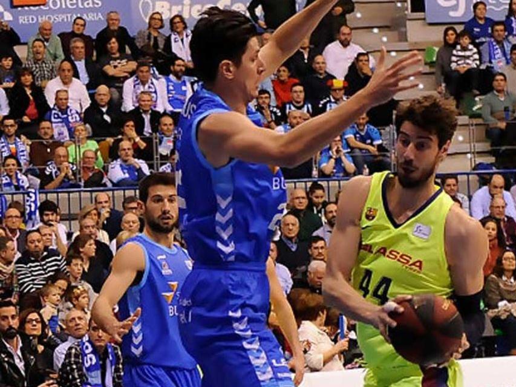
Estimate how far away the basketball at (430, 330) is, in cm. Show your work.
Edges: (387, 330), (464, 330)
Physical size: about 30.8 cm
Apparent size = 464 - 387 = 77 px
Focal length: about 1520 px
Depth = focal length * physical size / apparent size = 1520 * 30.8 / 77 = 608.0 cm
